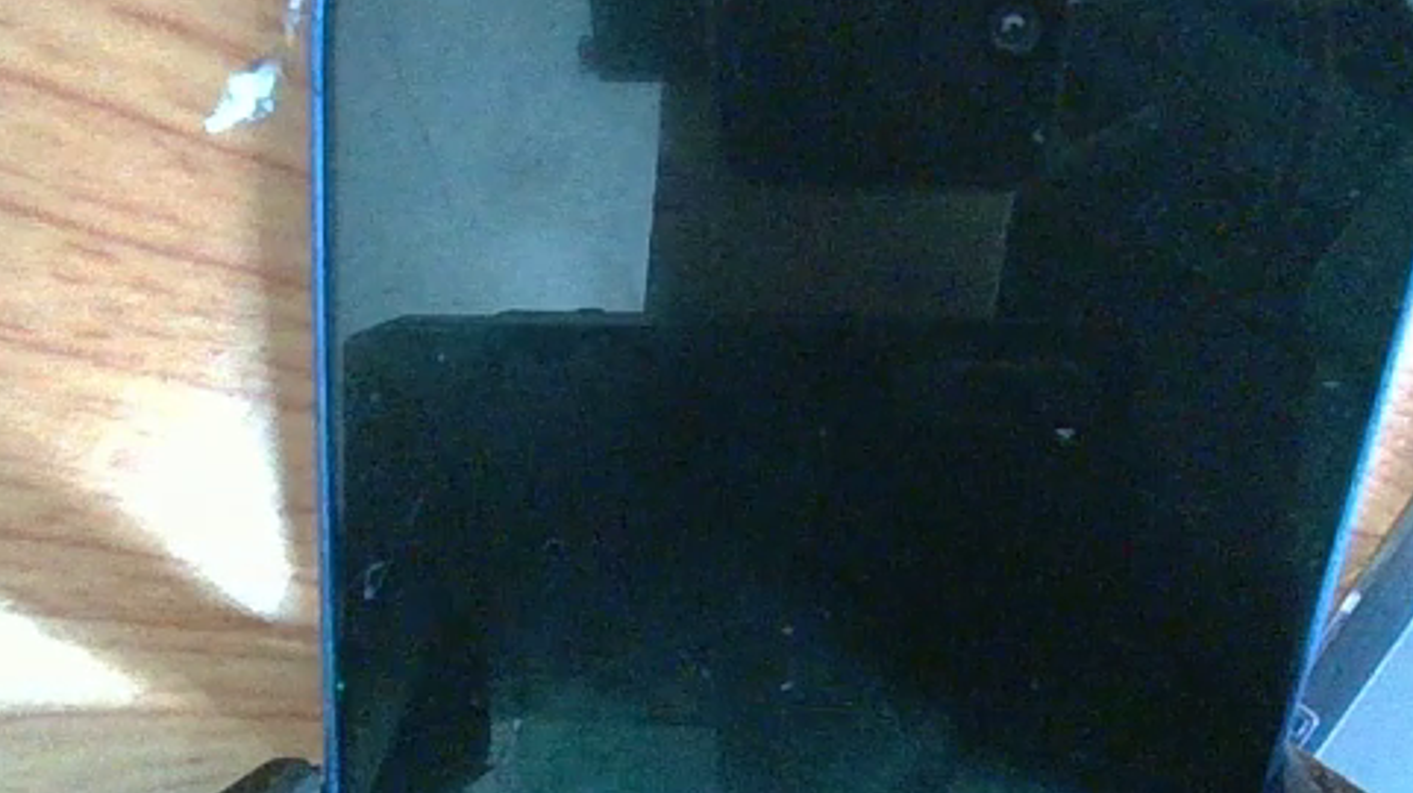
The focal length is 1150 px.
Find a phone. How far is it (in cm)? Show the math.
Pixel: (865, 274)
Opposite edges: (321, 468), (1355, 468)
Apparent size = 1355 - 321 = 1034 px
Physical size ≈ 7.0 cm
Depth = focal length · physical size / apparent size = 1150 · 7.0 / 1034 = 7.8 cm
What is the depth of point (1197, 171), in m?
0.072
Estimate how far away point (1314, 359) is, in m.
0.076
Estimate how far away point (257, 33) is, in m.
0.074
